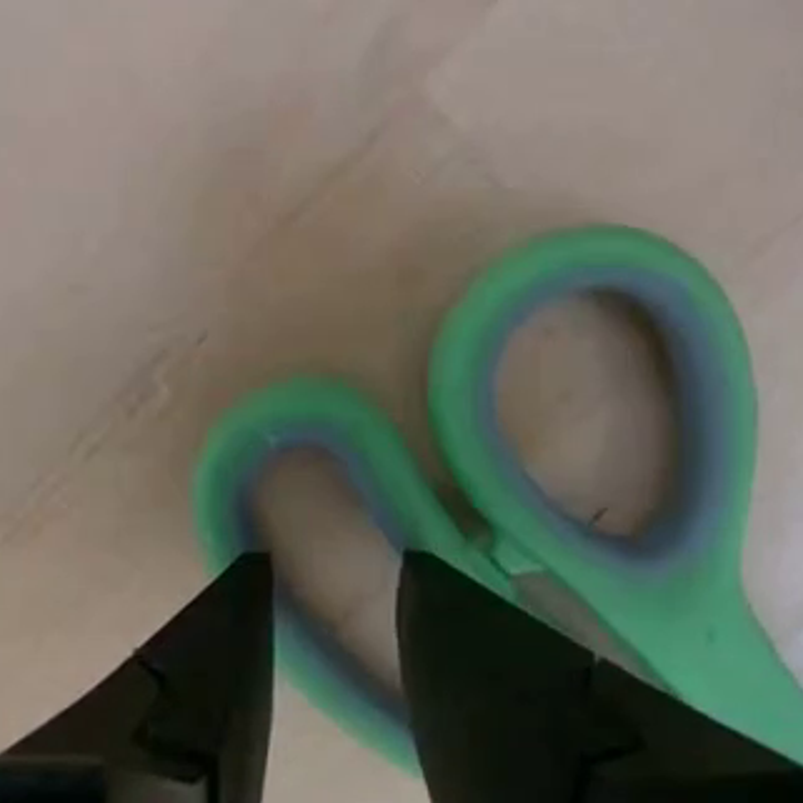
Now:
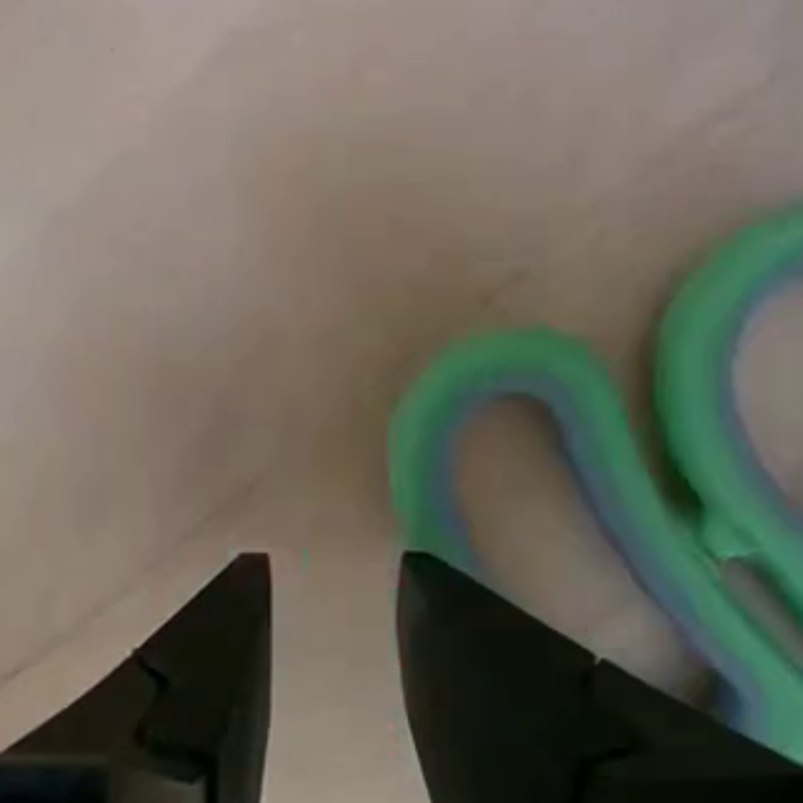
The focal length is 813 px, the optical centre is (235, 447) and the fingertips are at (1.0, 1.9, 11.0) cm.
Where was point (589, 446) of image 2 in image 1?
[373, 481]
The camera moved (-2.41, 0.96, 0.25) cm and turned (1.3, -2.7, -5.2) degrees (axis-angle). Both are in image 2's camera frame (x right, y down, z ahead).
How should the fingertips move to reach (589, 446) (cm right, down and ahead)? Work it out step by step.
In image 1: (373, 481)
Lens distortion: small
Corrected for the turn = (373, 481) rotated by (-1.3, 2.7, 5.2) degrees = (408, 514)
Shift in x = 408 - 589 = -181 px
Pixels from centre = 408 - 235 = 173 px
Depth = (focal length * move right - pixels from centre * move ahead) / shift = (813 * (-2.41) - 173 * 0.25) / (-181) = (-1959.33 - 43.25) / (-181) = -2002.58 / (-181) = 11.1 cm
Right of the camera = (x - centre x) * depth / focal length = (589 - 235) * 11.1 / 813 = 4.8 cm
Down from the camera = (y - centre y) * depth / focal length = (446 - 447) * 11.1 / 813 = 0.0 cm
Offset = (right, down, depth) - fingertips = (4.8, 0.0, 11.1) - (1.0, 1.9, 11.0) = (3.8, -1.9, 0.1) cm
Between the fingers? maybe
